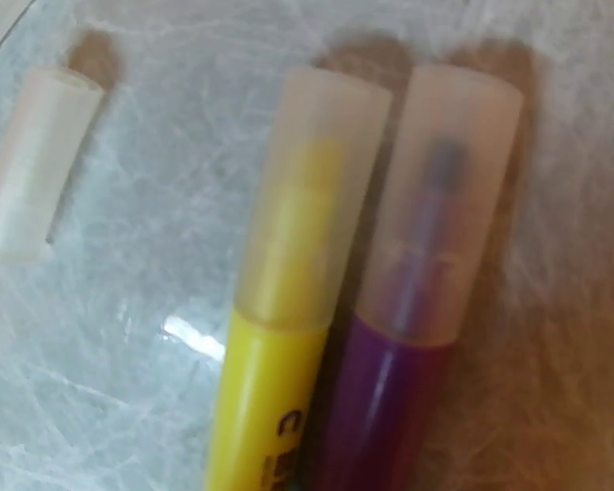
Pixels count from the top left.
### Measure the purple pen near [380, 406] to the spot at [544, 93], straight line. Measure in mm. Tell me briefly.
It's about 51 mm.

### how far the spot at [442, 445] from the spot at [107, 194]
Measure in mm. Tell me briefly.
My estimate is 75 mm.

### What is the distance between the camera and the purple pen near [380, 406], in mm? Tell me briefly.
Roughly 71 mm from the viewpoint.

### In this picture, how far from the camera is the spot at [578, 438], in mm? Tell me briefly.
It's roughly 75 mm from the lens.

### How much distance separates the camera from the spot at [544, 93], in mm? Tell me briefly.
It's about 69 mm away.

### What is the direct line distance between the spot at [144, 237] and the spot at [45, 74], in mm? Tell me briefly.
Estimated: 38 mm.

### How far does the spot at [144, 237] lie from the point of view of this shot, in mm? Tell me briefly.
About 93 mm from the camera.

